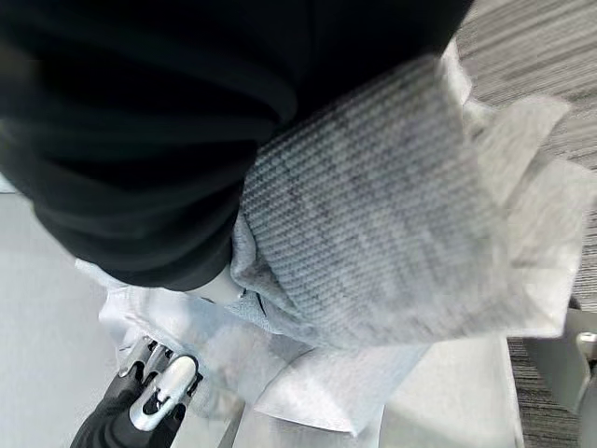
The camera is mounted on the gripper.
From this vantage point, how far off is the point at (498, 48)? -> around 52.1 centimeters
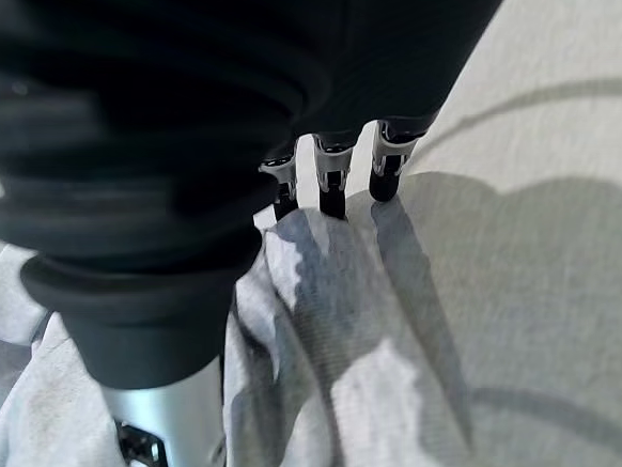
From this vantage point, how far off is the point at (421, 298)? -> around 15.6 centimeters
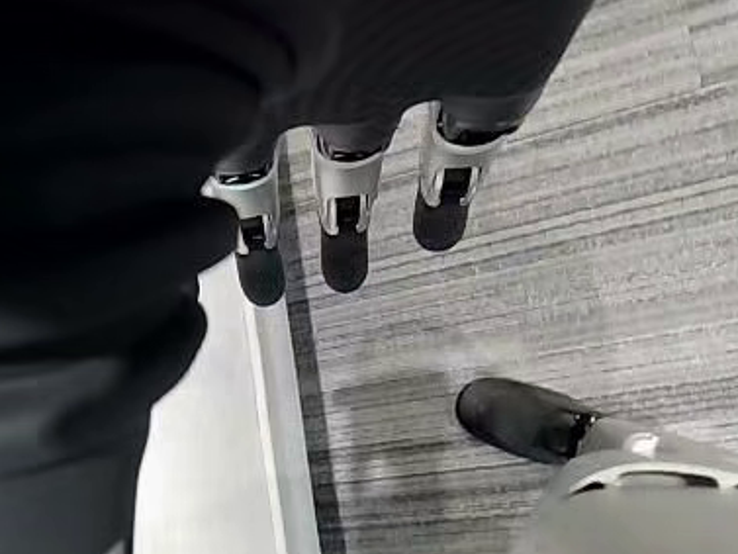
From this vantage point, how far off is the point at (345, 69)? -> around 8.5 centimeters
